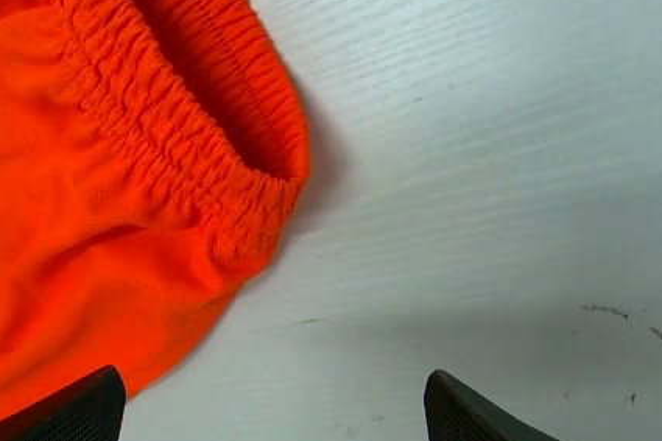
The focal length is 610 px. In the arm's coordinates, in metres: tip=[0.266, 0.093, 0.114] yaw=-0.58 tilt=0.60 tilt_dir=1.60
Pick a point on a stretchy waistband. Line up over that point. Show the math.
Stretchy waistband: at (179, 131)
Spot straight below the gripper: (380, 256)
Gap right in the picture ≈ -0.063 m
Gap up in the picture ≈ 0.048 m
Picture right, in the arm's axes = (cos(yaw), sin(yaw)) = (cos(-0.58), sin(-0.58)) = (0.836, -0.548)
Picture up, in the arm's axes = (-sin(yaw), cos(yaw)) = (0.548, 0.836)
Move = gap right × picture right + gap up × picture up = -0.063 × (0.836, -0.548) + 0.048 × (0.548, 0.836) = (-0.026, 0.075) m
Target = tip + move = (0.266, 0.093) + (-0.026, 0.075) = (0.240, 0.168) m
Distance to move = √((-0.026)² + 0.075²) = 0.079 m
Already lined up (within 0.02 m)? 0.079 ≥ 0.02, so no
